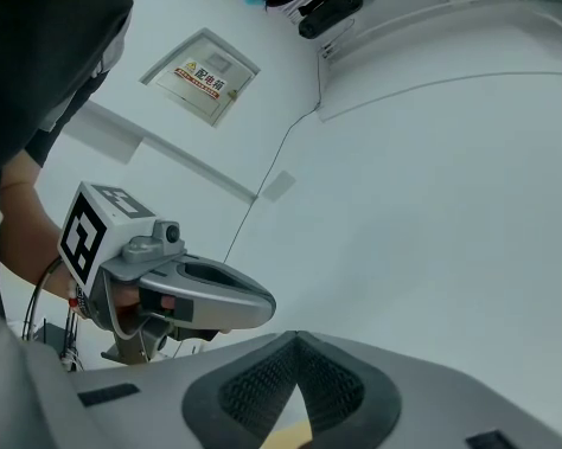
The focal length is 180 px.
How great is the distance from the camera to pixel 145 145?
0.745 metres

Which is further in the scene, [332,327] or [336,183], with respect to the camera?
[336,183]

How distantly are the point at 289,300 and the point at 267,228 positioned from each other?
47.8cm

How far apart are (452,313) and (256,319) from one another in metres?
0.462

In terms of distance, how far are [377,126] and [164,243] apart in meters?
0.946

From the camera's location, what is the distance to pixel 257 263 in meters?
0.953

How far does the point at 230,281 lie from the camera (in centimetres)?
16.5

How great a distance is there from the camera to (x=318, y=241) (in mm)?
709

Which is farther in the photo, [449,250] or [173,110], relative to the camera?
[173,110]

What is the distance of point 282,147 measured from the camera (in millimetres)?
1095

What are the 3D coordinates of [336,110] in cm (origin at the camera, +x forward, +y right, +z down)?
(107.1, 35.2, -76.9)

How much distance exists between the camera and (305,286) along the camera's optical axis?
2.143 feet

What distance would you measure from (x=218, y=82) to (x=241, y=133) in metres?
0.354

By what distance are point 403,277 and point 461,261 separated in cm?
16.0

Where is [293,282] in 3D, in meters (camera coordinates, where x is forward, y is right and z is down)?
(0.707, 0.049, 0.238)

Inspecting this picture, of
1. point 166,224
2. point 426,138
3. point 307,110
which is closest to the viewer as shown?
point 166,224

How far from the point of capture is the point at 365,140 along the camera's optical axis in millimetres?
757

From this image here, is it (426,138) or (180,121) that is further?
(180,121)

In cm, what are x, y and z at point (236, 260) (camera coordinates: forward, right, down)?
(101.9, -26.0, 20.4)

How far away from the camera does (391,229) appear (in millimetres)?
498

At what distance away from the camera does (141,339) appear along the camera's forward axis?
12.3 cm

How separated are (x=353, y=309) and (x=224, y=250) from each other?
0.759 meters

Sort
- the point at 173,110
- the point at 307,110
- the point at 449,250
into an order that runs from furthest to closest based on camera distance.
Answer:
1. the point at 307,110
2. the point at 173,110
3. the point at 449,250
